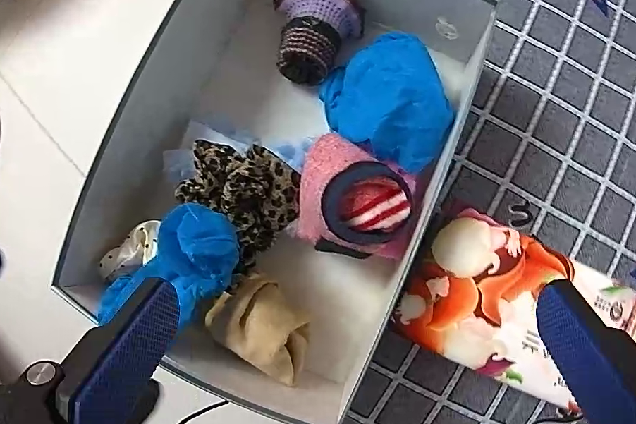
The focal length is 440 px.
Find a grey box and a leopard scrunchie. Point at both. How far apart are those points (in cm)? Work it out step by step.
Grey box: pixel (127, 125), depth ≈ 25.2 cm
Leopard scrunchie: pixel (237, 188), depth ≈ 25.8 cm
Gap across the image ≈ 8.5 cm
Depth gap = 25.8 - 25.2 = 0.6 cm
Distance = √(gap across the image² + depth gap²) = √(8.5² + 0.6²) = 8.5 cm
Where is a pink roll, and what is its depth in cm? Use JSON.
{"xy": [352, 192], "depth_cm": 24.2}
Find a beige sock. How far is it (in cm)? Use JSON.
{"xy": [259, 331], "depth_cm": 25.2}
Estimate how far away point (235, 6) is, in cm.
33.5
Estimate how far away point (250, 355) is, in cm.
24.5
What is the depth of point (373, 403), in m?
0.284
